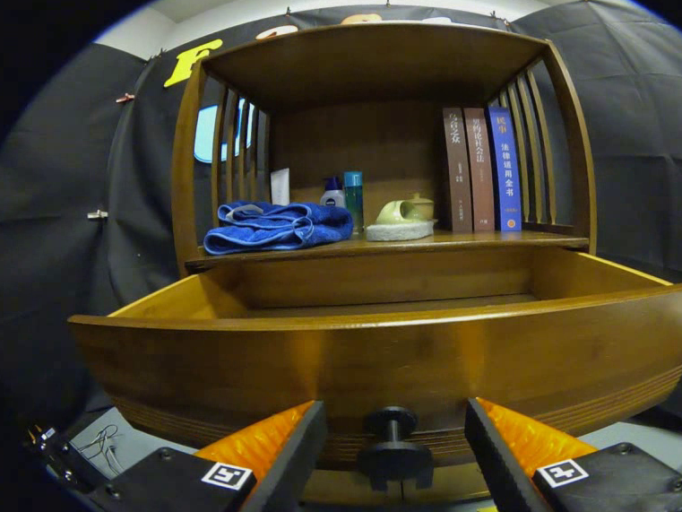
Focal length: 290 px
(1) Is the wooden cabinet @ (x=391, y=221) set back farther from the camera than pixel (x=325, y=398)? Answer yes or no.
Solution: yes
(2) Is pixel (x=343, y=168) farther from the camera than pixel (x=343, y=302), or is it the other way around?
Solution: pixel (x=343, y=168)
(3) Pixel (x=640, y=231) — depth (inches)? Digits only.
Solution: 20.9
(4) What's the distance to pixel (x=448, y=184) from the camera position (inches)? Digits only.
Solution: 19.1
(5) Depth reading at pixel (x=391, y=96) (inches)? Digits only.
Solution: 23.1
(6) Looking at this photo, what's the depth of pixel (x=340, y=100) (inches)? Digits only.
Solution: 24.0
